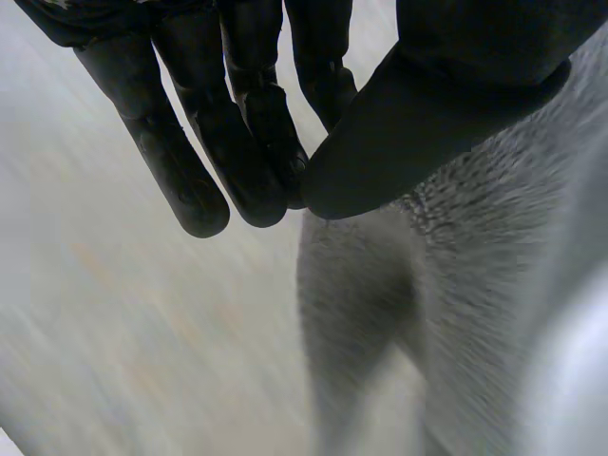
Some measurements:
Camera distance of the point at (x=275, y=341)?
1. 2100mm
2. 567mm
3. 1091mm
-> 2. 567mm
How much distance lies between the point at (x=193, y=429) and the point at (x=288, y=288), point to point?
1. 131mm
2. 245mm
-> 2. 245mm
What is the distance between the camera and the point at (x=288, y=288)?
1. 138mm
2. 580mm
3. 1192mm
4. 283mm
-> 2. 580mm
